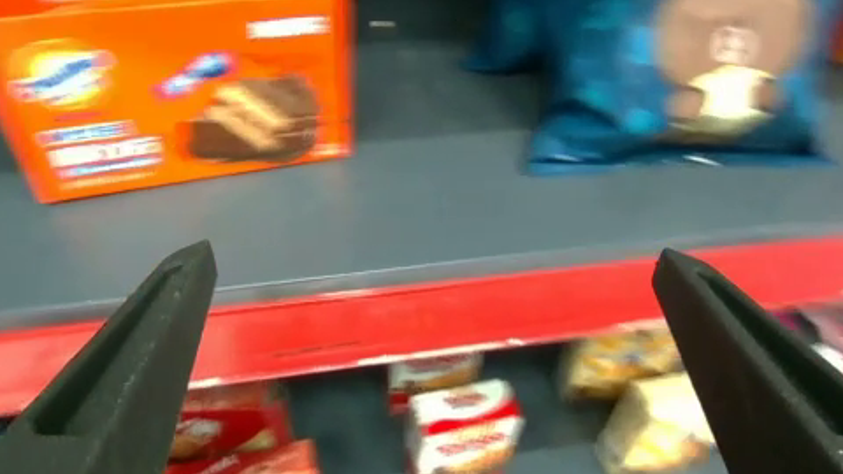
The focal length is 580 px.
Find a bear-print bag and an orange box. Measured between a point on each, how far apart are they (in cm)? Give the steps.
Bear-print bag: pixel (687, 60), depth ≈ 32.8 cm
Orange box: pixel (160, 85), depth ≈ 30.9 cm
Gap in the image plane ≈ 29.4 cm
Depth gap = 32.8 - 30.9 = 1.9 cm
Total distance = sqrt(gap in the image plane^2 + depth gap^2) = sqrt(29.4^2 + 1.9^2) = 29.5 cm
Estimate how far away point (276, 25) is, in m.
0.31
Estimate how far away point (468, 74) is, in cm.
47.7
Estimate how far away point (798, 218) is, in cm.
33.5
